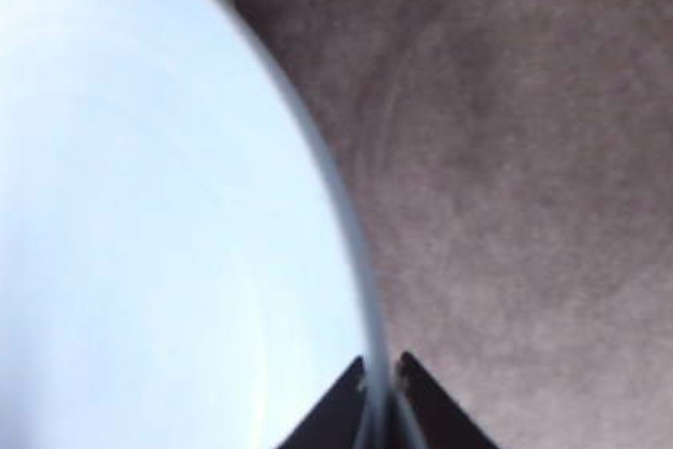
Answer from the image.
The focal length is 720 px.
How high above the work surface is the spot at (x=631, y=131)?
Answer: about 0.0 cm
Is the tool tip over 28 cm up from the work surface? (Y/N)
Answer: N
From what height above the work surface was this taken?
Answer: about 22.8 cm
